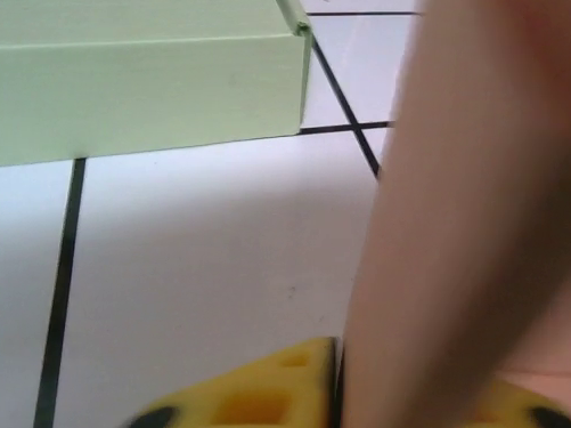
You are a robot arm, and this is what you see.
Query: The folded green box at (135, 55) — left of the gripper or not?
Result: Yes
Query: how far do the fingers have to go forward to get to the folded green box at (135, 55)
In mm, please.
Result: 69mm
